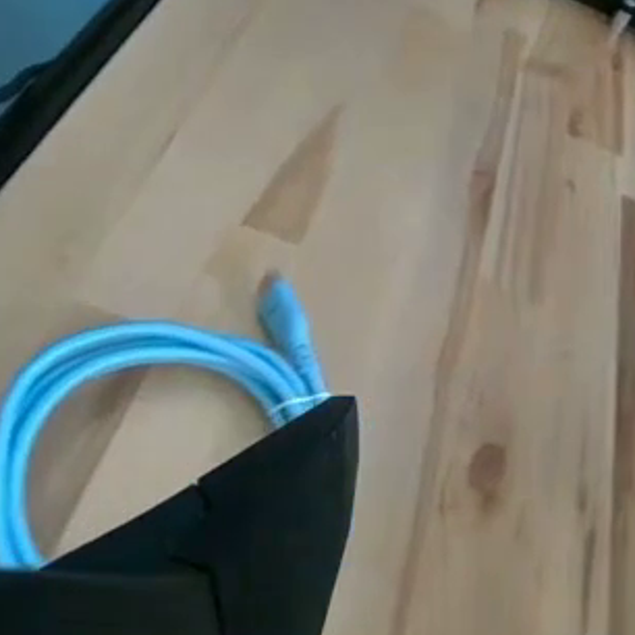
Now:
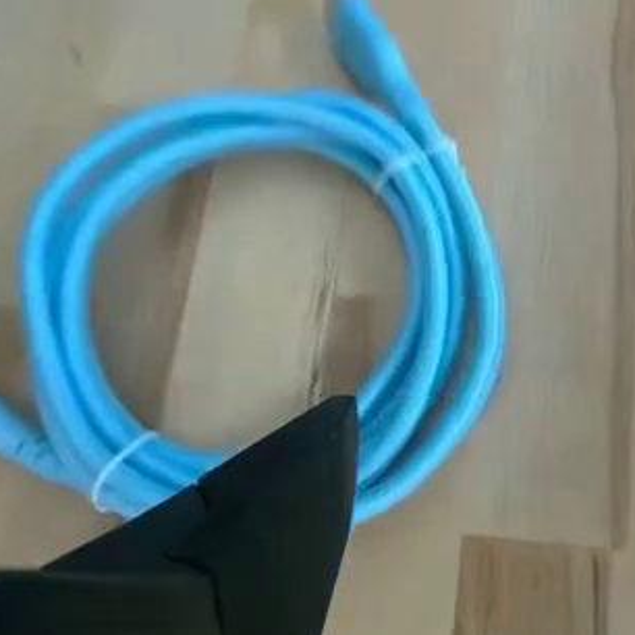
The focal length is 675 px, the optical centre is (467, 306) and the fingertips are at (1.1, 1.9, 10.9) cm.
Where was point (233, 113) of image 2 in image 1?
[184, 338]
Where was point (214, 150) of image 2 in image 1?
[163, 360]
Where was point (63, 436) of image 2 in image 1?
out of view
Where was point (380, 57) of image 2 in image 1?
[294, 327]
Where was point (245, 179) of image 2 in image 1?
[172, 384]
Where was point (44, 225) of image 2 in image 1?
[29, 379]
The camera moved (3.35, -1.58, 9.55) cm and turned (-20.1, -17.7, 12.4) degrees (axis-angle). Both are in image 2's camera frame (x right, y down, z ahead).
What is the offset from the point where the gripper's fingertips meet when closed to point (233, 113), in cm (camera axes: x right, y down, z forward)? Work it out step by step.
Same point in image 1: (184, 338)
Lens distortion: small
Without the rotation = (184, 338) rotated by (20.1, 17.7, -12.4) degrees = (390, 138)
Parallax in x = 390 - 233 = 157 px
Pixels from centre = 390 - 467 = -77 px
Depth = (focal length · move right - pixels from centre · move ahead) / parallax = (675 · 3.35 - (-77) · 9.55) / 157 = (2261.25 - (-735.35)) / 157 = 2996.6 / 157 = 19.1 cm
Right of the camera = (x - centre x) · depth / focal length = (233 - 467) · 19.1 / 675 = -6.6 cm
Down from the camera = (y - centre y) · depth / focal length = (113 - 306) · 19.1 / 675 = -5.5 cm
From the fingertips = (right, down, depth) - fingertips = (-6.6, -5.5, 19.1) - (1.1, 1.9, 10.9) = (-7.7, -7.4, 8.2) cm
Between the fingers? no
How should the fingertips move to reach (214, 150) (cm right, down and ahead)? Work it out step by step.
Same point in image 1: (163, 360)
Lens distortion: small
Without the rotation = (163, 360) rotated by (20.1, 17.7, -12.4) degrees = (378, 163)
Parallax in x = 378 - 214 = 164 px
Pixels from centre = 378 - 467 = -89 px
Depth = (focal length · move right - pixels from centre · move ahead) / parallax = (675 · 3.35 - (-89) · 9.55) / 164 = (2261.25 - (-849.95)) / 164 = 3111.2 / 164 = 19.0 cm
Right of the camera = (x - centre x) · depth / focal length = (214 - 467) · 19.0 / 675 = -7.1 cm
Down from the camera = (y - centre y) · depth / focal length = (150 - 306) · 19.0 / 675 = -4.4 cm
From the fingertips = (right, down, depth) - fingertips = (-7.1, -4.4, 19.0) - (1.1, 1.9, 10.9) = (-8.2, -6.3, 8.1) cm
Between the fingers? no
